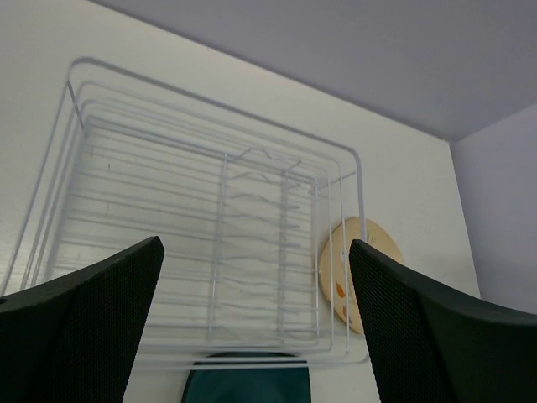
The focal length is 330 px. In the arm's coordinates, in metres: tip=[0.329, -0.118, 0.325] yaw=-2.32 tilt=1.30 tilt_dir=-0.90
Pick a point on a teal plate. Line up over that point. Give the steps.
Teal plate: pixel (269, 385)
Going straight down, the gripper lands at: (142, 299)
Gap right in the image ≈ 0.177 m
Gap up in the image ≈ -0.103 m
Image right, in the arm's axes = (cos(yaw), sin(yaw)) = (cos(-2.32), sin(-2.32)) = (-0.681, -0.732)
Image up, in the arm's axes = (-sin(yaw), cos(yaw)) = (0.732, -0.681)
Move = gap right × image right + gap up × image up = 0.177 × (-0.681, -0.732) + (-0.103) × (0.732, -0.681) = (-0.196, -0.059) m
Goal = tip + move = (0.329, -0.118) + (-0.196, -0.059) = (0.133, -0.177) m
Distance to move = √((-0.196)² + (-0.059)²) = 0.205 m
Lined up before the move (within 0.02 m)? 0.205 ≥ 0.02, so no
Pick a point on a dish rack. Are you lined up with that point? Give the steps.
Dish rack: pixel (243, 193)
Going straight down, the gripper lands at: (142, 299)
Gap right in the image ≈ 0.128 m
Gap up in the image ≈ 0.168 m
Image right, in the arm's axes = (cos(yaw), sin(yaw)) = (cos(-2.32), sin(-2.32)) = (-0.681, -0.732)
Image up, in the arm's axes = (-sin(yaw), cos(yaw)) = (0.732, -0.681)
Move = gap right × image right + gap up × image up = 0.128 × (-0.681, -0.732) + 0.168 × (0.732, -0.681) = (0.036, -0.208) m
Goal = tip + move = (0.329, -0.118) + (0.036, -0.208) = (0.365, -0.326) m
Distance to move = √(0.036² + (-0.208)²) = 0.211 m
Lined up (within 0.02 m)? 0.211 ≥ 0.02, so no
